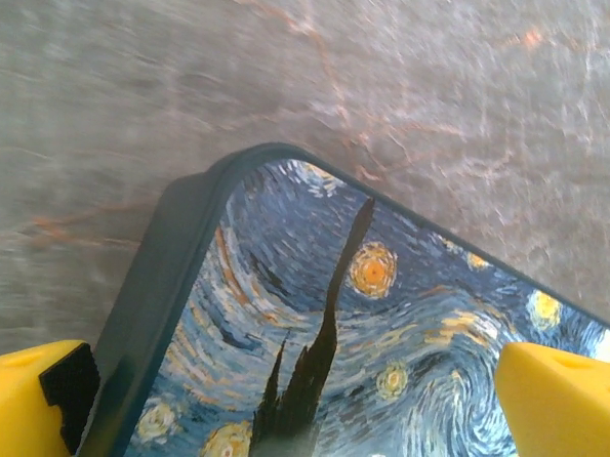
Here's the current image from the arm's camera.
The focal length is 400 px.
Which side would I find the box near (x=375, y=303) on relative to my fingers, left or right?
right
